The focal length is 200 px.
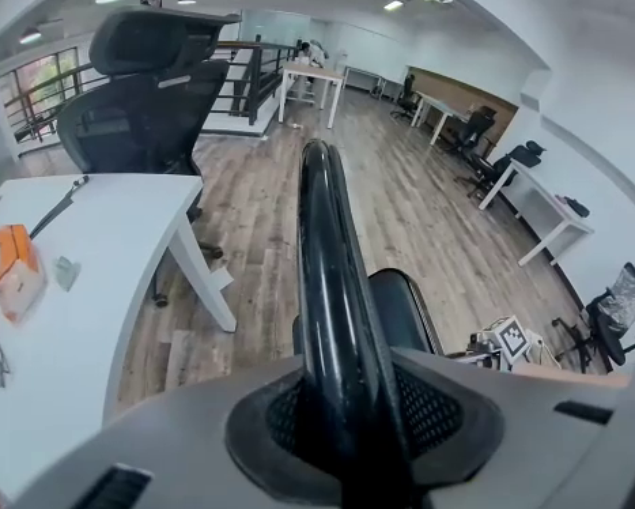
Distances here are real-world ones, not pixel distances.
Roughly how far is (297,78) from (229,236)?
4563 millimetres

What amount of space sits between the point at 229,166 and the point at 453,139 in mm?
4282

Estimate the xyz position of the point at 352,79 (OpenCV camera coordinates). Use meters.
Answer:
(0.839, -5.234, 4.980)

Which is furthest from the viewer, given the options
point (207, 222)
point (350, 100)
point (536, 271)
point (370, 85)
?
point (370, 85)

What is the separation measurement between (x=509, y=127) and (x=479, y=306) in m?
3.145

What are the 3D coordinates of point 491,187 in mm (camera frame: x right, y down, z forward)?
(2463, -997, 2226)

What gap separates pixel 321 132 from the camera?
255.7 centimetres

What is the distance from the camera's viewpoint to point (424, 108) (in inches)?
154.00

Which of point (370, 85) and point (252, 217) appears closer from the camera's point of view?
point (252, 217)

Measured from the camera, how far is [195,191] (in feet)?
1.242

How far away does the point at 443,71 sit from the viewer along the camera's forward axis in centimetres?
325.4

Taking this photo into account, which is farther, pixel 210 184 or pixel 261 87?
pixel 261 87

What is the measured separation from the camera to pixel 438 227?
167.6 centimetres

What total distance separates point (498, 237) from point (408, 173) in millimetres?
1331

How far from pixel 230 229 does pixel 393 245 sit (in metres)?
1.134

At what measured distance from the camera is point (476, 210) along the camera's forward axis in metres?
2.049

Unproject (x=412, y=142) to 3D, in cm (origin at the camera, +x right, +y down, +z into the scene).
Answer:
(163.5, -203.6, 313.6)

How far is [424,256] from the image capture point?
142.4 cm

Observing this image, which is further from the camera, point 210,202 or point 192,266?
point 210,202

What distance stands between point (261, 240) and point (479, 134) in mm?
3911

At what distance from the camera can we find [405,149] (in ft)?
9.249

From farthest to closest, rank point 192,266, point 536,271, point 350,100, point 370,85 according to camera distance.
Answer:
1. point 370,85
2. point 350,100
3. point 536,271
4. point 192,266

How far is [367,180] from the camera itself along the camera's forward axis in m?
1.964
